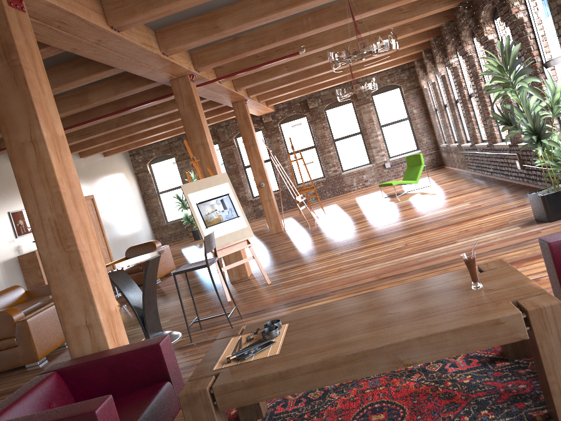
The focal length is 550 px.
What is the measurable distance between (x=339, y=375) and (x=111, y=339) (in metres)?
1.94

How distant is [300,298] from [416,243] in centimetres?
190

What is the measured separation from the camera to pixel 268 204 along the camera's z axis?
1246cm

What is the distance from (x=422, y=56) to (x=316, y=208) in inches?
197

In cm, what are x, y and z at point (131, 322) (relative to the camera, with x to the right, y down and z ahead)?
(-199, 149, 745)

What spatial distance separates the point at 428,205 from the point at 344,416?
727 cm

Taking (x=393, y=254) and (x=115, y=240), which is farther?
(x=115, y=240)

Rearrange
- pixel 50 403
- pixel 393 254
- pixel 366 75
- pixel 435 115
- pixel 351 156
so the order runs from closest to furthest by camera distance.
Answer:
pixel 50 403
pixel 393 254
pixel 366 75
pixel 435 115
pixel 351 156

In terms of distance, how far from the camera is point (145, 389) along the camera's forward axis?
3416 mm

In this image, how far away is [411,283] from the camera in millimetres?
3282

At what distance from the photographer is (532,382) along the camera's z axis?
9.37 feet

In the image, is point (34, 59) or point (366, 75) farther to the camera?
point (366, 75)

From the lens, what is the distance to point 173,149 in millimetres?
17502

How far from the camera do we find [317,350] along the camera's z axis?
8.69 feet

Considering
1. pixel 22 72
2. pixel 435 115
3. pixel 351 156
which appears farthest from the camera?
pixel 351 156

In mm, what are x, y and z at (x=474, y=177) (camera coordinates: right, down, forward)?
(4171, -708, 11903)

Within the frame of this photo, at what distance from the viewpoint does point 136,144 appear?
618 inches

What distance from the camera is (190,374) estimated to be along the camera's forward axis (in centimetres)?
463

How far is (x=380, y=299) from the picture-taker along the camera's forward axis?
3.15m

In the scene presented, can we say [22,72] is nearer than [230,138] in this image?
Yes

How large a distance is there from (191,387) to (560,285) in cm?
208

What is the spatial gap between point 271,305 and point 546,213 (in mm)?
3167

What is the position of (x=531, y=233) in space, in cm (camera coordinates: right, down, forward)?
(263, 24, 583)
